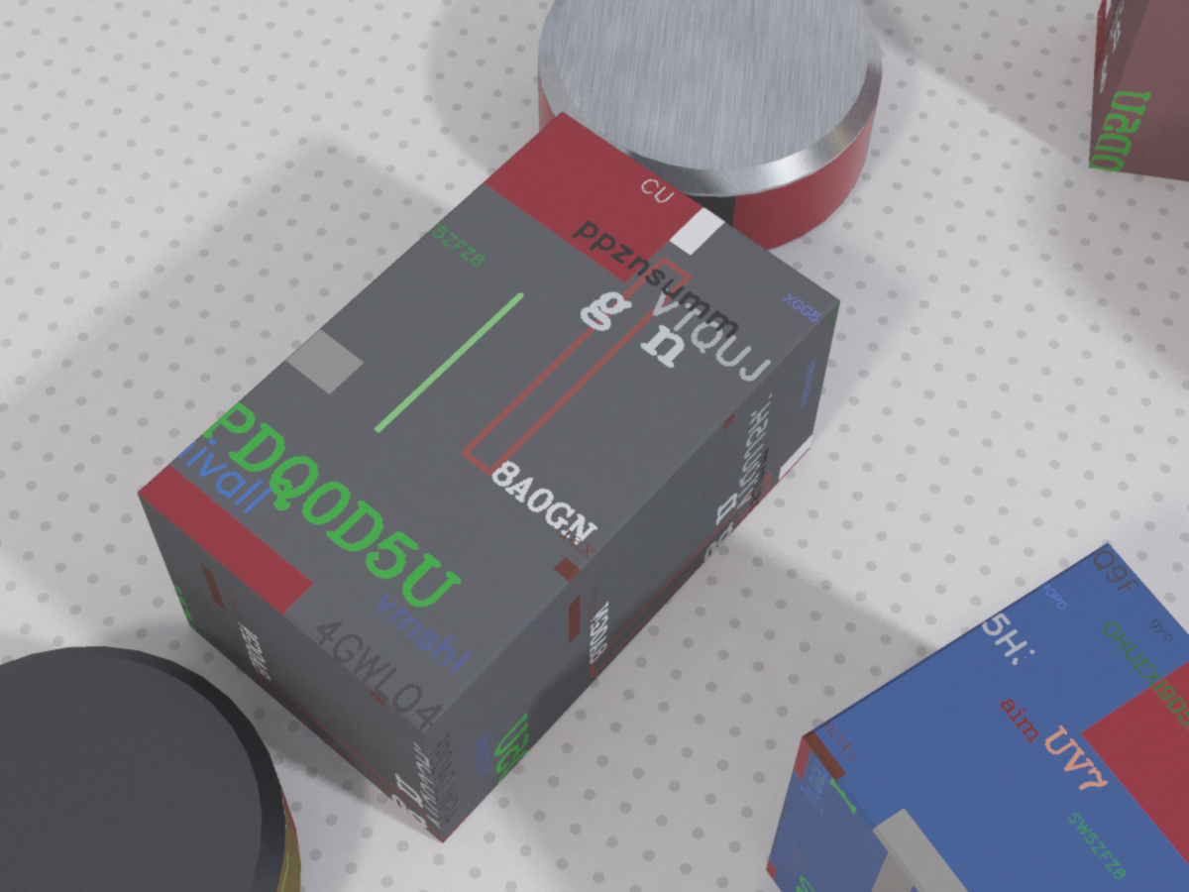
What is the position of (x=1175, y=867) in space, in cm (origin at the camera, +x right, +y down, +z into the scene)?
(10.0, 7.2, 33.9)

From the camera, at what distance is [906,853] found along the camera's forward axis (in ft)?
1.11

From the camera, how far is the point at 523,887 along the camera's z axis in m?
0.41

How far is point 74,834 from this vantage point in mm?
383

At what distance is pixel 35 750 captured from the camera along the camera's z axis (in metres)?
0.39

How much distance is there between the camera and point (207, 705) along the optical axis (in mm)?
396

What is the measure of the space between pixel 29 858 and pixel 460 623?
3.74 inches

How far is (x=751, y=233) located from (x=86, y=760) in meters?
0.20

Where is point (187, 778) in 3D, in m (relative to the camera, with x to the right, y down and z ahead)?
(-0.080, 0.065, 0.388)

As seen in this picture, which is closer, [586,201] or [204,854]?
[204,854]

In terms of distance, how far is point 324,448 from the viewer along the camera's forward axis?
0.39m

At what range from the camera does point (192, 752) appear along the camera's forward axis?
39.1 centimetres

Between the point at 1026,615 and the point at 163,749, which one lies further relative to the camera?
the point at 163,749

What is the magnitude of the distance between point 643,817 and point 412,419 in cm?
10.0

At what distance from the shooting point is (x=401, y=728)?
37.3cm

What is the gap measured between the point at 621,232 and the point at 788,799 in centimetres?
12.5

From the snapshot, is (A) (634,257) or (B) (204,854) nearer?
(B) (204,854)
